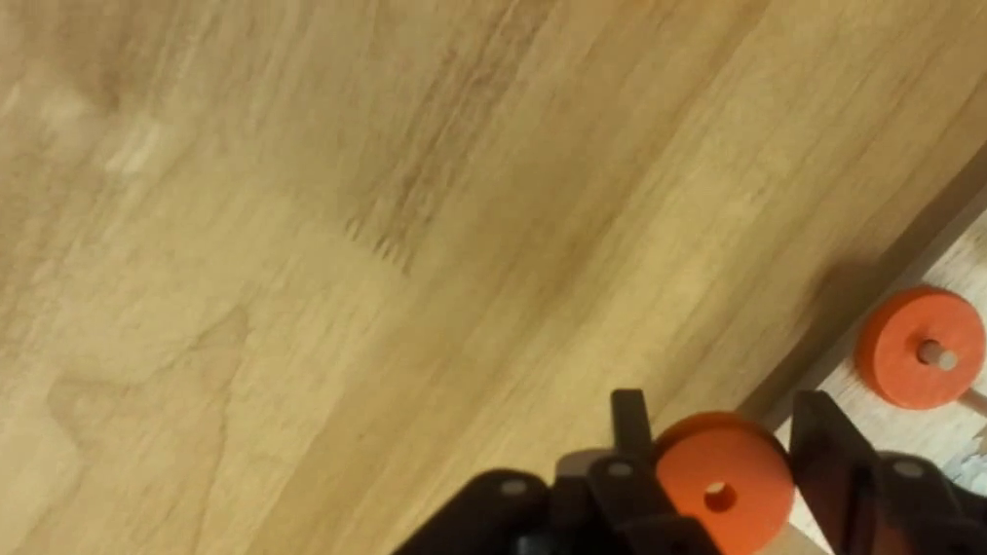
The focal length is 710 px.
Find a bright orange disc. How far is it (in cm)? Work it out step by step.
Location: (926, 314)
Opposite edges: (894, 403), (950, 292)
Apparent size = sqrt((950 - 894)**2 + (403 - 292)**2) = 124 px
Real size ~ 3.6 cm
Distance = focal length * real size / apparent size = 710 * 3.6 / 124 = 20.6 cm
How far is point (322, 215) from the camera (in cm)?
20.3
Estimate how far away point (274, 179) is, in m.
0.199
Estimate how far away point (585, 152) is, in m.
0.205
